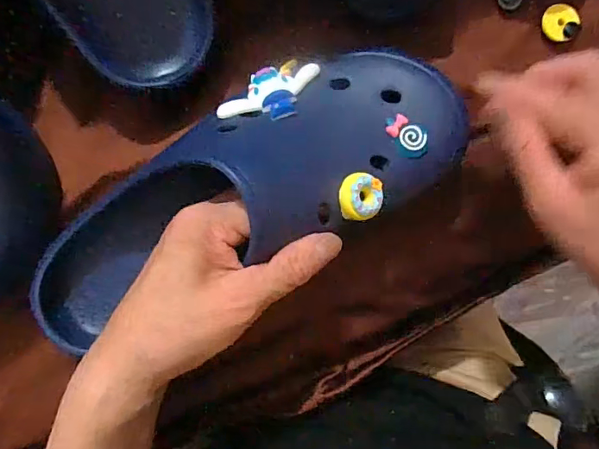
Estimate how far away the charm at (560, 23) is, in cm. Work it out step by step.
Opposite edges: (540, 23), (581, 23)
Physical size: about 2.6 cm
Size in the image = 581 - 540 = 41 px
Focal length: about 500 px
Distance = focal length * physical size / size in the image = 500 * 2.6 / 41 = 31.7 cm
